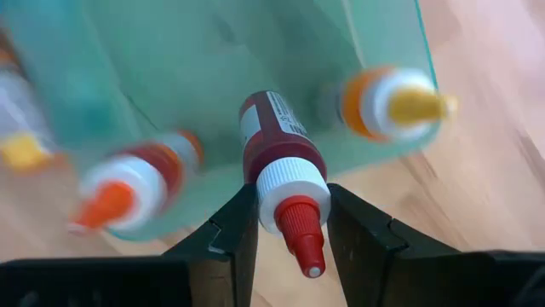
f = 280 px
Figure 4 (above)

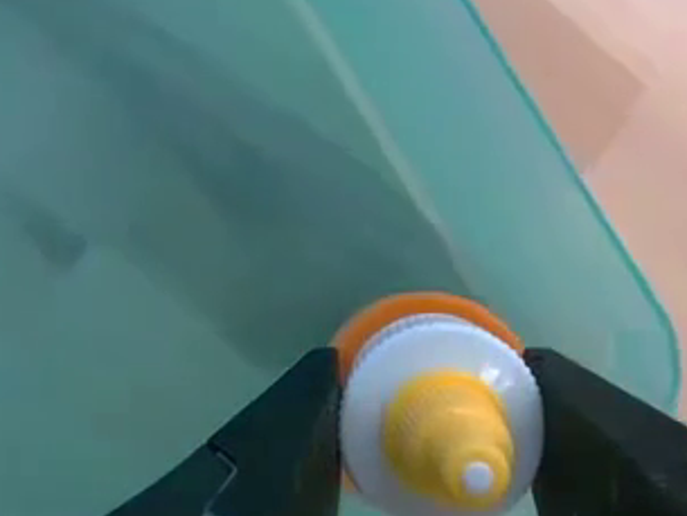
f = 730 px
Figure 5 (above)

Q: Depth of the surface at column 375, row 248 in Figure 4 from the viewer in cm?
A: Approx. 7.0 cm
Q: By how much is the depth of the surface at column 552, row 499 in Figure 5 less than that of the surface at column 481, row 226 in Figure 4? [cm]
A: 13.1 cm
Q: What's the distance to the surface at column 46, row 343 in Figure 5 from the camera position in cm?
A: Approx. 18.0 cm
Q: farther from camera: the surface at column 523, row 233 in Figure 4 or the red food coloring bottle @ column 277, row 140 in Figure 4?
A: The surface at column 523, row 233 in Figure 4
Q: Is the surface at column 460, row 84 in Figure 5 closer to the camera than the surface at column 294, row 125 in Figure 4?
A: No
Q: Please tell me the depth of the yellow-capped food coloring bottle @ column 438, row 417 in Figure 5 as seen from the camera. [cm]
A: Approx. 8.9 cm
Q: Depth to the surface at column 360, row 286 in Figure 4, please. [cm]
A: Approx. 7.9 cm
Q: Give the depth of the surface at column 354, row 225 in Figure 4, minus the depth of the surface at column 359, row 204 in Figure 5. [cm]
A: -11.3 cm
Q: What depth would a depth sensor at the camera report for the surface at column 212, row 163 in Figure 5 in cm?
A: Approx. 19.0 cm
